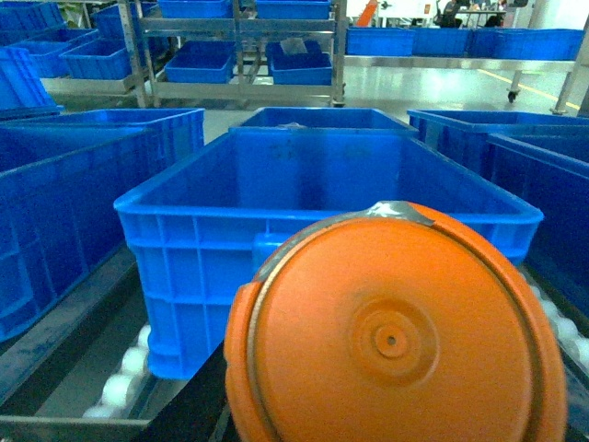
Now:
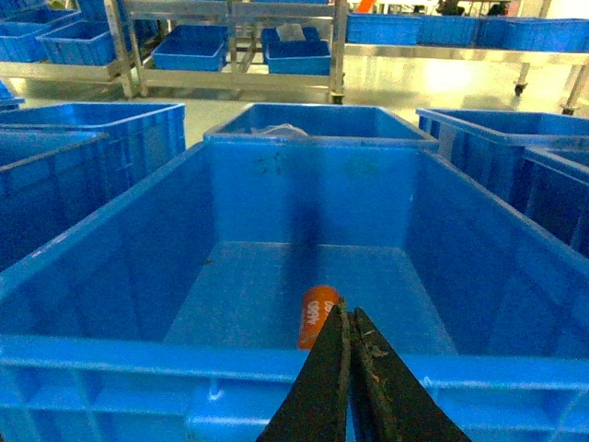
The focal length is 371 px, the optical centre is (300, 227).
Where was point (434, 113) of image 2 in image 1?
[422, 113]
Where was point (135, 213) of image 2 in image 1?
[193, 171]
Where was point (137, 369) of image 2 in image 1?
[230, 215]
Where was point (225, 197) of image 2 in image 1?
[247, 177]
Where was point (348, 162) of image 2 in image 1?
[345, 147]
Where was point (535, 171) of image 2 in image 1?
[496, 152]
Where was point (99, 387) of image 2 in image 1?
[205, 233]
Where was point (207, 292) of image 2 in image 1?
hidden
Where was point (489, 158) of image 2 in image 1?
[462, 145]
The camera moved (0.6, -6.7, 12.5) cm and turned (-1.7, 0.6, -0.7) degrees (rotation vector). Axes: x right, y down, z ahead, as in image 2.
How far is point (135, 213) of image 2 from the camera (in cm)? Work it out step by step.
In image 1: (193, 171)
Lens distortion: small
Without the rotation = (193, 171) rotated by (1.7, -0.6, 0.7) degrees = (189, 158)
Shift in y = 158 - 213 = -55 px
Pixels from centre = 158 - 227 = -69 px
Depth = (focal length * move down - pixels from centre * move ahead) / shift = (371 * (-6.7) - (-69) * 12.5) / (-55) = (-2485.7 - (-862.5)) / (-55) = -1623.2 / (-55) = 29.5 cm
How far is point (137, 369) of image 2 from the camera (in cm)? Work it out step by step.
In image 1: (230, 215)
Lens distortion: small
Without the rotation = (230, 215) rotated by (1.7, -0.6, 0.7) degrees = (226, 203)
Shift in y = 203 - 369 = -166 px
Pixels from centre = 203 - 227 = -24 px
Depth = (focal length * move down - pixels from centre * move ahead) / shift = (371 * (-6.7) - (-24) * 12.5) / (-166) = (-2485.7 - (-300)) / (-166) = -2185.7 / (-166) = 13.2 cm
